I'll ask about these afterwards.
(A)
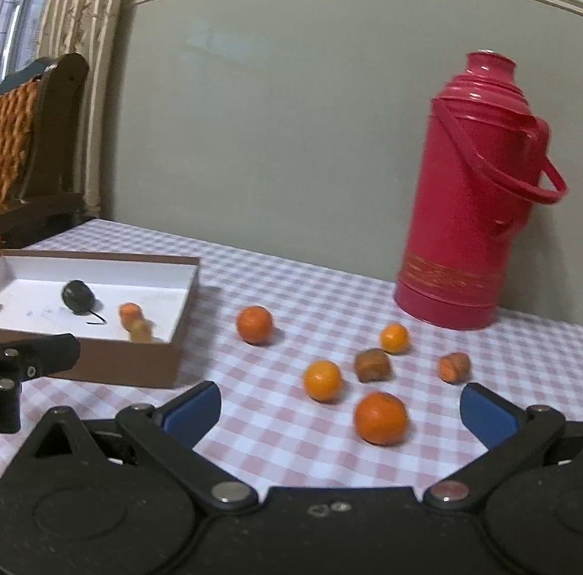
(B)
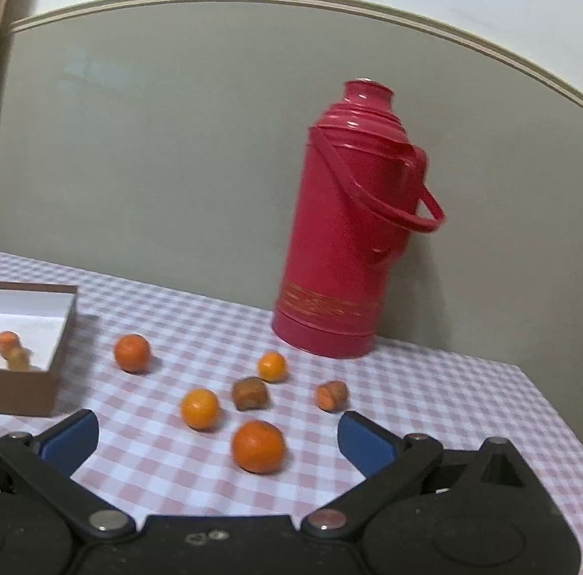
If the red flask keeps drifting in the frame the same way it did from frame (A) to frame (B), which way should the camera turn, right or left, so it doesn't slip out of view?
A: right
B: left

B

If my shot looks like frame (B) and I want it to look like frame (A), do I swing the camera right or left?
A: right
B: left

B

